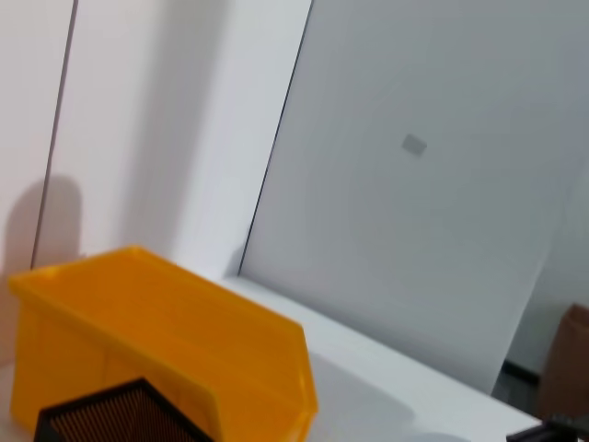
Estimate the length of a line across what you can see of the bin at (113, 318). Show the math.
Physical span ≈ 22.4 cm
Edge pixels: (17, 335), (307, 350)
Span in the image = √((307 − 17)² + (350 − 335)²) = 290 px
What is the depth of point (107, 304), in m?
0.505
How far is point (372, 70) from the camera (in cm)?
76.5
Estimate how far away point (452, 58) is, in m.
0.724
